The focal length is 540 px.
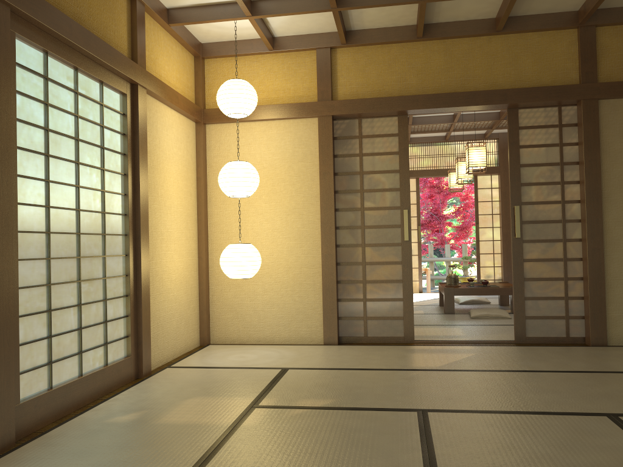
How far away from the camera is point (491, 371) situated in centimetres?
395

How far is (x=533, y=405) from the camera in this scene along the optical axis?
3.12 meters

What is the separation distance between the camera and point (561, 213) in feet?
16.6

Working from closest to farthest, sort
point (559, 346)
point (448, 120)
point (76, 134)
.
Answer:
point (76, 134) → point (559, 346) → point (448, 120)

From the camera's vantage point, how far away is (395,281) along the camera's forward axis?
5.29 meters

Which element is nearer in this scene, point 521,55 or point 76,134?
point 76,134

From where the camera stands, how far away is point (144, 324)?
411 centimetres

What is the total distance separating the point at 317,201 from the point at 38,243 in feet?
9.21

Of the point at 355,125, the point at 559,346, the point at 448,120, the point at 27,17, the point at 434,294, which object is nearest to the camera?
the point at 27,17

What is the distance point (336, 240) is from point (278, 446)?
9.53ft

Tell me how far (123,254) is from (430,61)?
331cm

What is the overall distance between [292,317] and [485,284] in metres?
3.29

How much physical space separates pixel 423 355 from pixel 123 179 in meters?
2.82

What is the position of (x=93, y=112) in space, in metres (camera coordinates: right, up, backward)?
(-1.46, 0.81, -3.63)

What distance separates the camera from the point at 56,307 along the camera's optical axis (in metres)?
3.17

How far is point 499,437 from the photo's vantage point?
263 centimetres

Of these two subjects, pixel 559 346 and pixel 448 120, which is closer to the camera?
pixel 559 346

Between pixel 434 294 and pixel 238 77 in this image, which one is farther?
pixel 434 294

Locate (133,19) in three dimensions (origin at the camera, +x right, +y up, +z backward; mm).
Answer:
(-1362, 1636, -4128)

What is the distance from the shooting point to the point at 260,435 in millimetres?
2737

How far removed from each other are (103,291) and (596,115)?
4413 millimetres

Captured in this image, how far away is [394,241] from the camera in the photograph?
5.31 metres

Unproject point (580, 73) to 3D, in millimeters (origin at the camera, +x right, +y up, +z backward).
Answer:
(2446, 1451, -4903)
